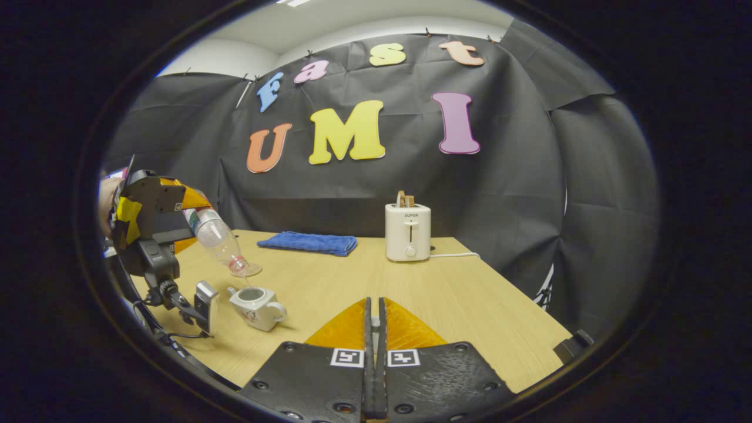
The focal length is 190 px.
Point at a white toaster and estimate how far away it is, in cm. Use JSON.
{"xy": [408, 219], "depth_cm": 48.9}
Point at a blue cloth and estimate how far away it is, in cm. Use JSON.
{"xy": [330, 244], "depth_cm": 61.3}
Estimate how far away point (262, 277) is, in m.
0.372
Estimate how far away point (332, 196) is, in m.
0.784
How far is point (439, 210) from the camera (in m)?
0.704
